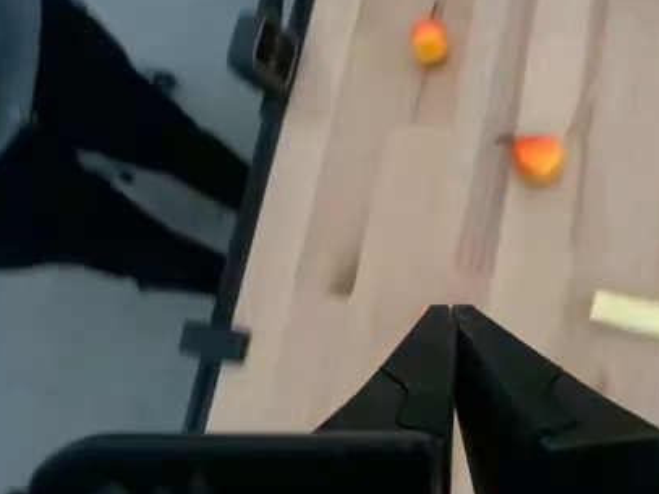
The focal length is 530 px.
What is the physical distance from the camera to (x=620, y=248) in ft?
0.958

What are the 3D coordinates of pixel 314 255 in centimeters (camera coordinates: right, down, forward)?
(-0.9, 0.6, 38.3)

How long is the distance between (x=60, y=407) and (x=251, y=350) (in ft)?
4.045

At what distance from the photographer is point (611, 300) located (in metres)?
0.278

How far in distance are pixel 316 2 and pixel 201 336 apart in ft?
0.929

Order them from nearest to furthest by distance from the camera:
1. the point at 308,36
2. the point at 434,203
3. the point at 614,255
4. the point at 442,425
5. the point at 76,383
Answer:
1. the point at 442,425
2. the point at 614,255
3. the point at 434,203
4. the point at 308,36
5. the point at 76,383

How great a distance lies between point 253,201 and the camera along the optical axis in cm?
41.9

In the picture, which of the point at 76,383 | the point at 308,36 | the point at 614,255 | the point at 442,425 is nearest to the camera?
the point at 442,425

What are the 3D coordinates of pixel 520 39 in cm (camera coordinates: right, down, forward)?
(13.4, -14.5, 34.8)

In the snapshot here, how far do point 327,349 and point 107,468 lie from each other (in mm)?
330

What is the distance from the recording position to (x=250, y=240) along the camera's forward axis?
41.2cm

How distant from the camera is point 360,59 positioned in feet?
1.324

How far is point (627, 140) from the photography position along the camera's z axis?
0.993ft

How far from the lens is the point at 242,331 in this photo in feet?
1.285

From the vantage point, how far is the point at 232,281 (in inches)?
16.17

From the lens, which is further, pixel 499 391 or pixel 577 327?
pixel 577 327

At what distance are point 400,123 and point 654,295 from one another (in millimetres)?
203

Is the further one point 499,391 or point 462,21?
point 462,21

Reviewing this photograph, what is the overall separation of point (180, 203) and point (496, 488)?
4.473 ft

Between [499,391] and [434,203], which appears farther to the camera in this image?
[434,203]

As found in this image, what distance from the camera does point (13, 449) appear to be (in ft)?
4.740

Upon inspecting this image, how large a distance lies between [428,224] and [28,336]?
148.1 cm

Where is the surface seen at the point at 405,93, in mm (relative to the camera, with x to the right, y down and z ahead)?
(57, -113, 380)
